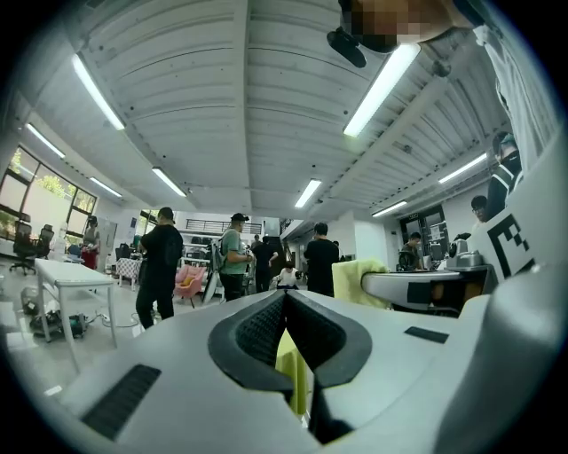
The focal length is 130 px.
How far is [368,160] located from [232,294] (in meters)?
3.148

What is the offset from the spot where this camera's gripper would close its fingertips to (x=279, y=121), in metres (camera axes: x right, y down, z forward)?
(-0.073, -1.542, 1.539)

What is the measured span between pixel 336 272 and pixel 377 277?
0.055 metres

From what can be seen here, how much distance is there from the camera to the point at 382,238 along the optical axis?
439.0 centimetres

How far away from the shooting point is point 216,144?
6.573ft

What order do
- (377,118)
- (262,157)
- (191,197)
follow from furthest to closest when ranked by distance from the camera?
(191,197) > (262,157) > (377,118)

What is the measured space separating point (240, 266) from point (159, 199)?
176.29 inches

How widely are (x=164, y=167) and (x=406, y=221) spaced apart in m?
8.261

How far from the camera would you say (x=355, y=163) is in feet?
7.748

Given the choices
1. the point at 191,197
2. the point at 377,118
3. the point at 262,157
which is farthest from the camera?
the point at 191,197

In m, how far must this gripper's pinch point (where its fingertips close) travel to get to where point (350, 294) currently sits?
0.078

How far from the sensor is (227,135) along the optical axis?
183.1cm

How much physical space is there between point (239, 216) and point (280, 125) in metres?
1.487

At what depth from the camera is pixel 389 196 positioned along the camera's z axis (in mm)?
3583

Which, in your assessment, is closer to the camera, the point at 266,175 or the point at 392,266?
the point at 266,175

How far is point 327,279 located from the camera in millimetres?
1732

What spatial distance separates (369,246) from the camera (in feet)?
13.837

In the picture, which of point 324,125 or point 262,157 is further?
point 262,157

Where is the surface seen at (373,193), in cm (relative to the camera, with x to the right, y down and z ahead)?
(266.0, -94.7, 351.9)

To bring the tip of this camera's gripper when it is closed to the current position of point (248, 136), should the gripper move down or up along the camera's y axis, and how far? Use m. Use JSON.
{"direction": "up", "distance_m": 1.493}

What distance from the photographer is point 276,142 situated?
203.5 centimetres

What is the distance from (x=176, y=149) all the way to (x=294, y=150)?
2.237 m

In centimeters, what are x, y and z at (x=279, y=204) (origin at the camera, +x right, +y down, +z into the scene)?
(-15.5, -72.1, 453.0)

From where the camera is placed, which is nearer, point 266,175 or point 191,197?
point 266,175

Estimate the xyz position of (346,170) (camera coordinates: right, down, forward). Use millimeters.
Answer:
(1374, -1202, 2667)

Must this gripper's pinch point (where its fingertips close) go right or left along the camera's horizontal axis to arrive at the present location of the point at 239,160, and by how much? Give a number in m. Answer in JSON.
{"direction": "left", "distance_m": 0.889}

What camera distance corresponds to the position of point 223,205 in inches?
178.08
